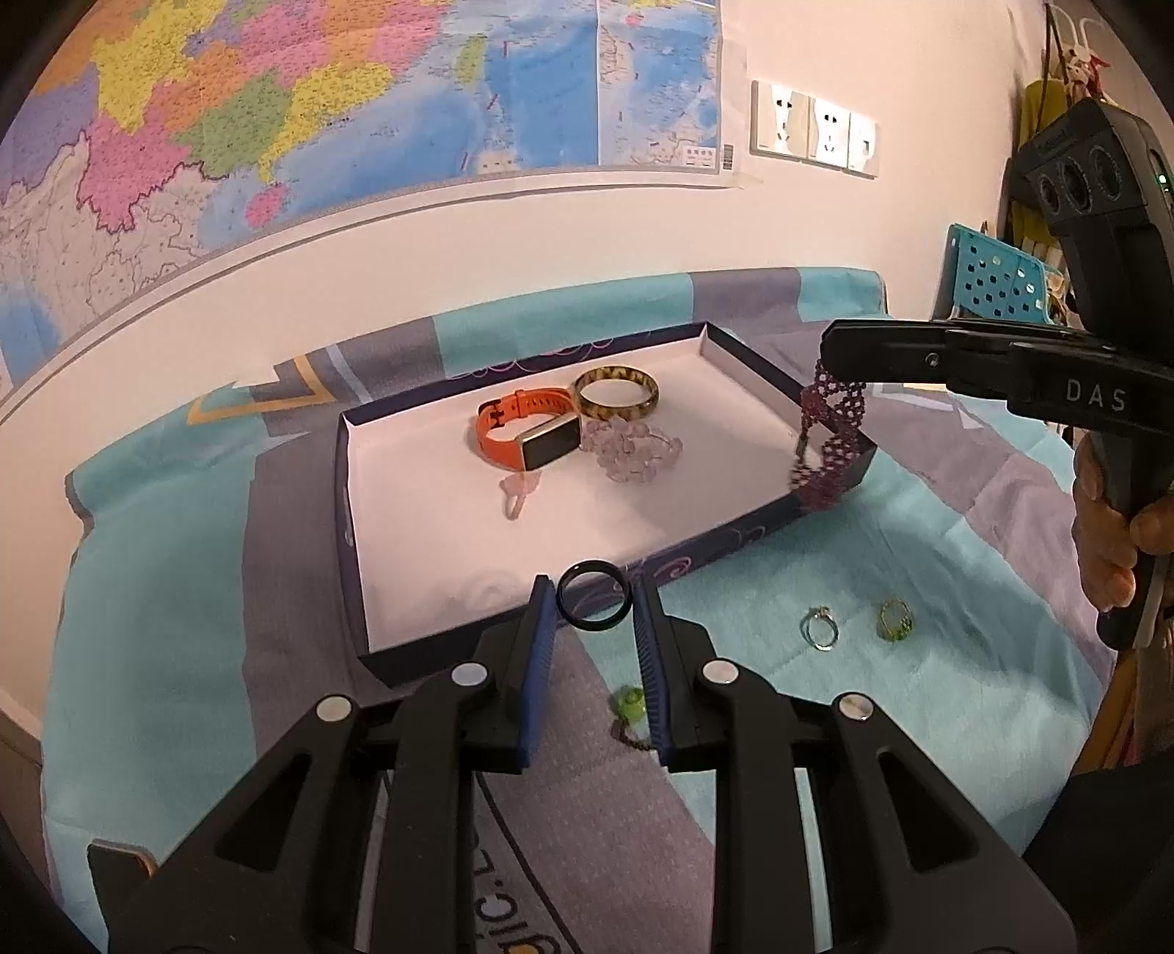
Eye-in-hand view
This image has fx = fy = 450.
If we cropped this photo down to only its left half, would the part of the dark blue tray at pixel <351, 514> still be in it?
yes
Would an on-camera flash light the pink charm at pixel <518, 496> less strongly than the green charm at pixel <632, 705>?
yes
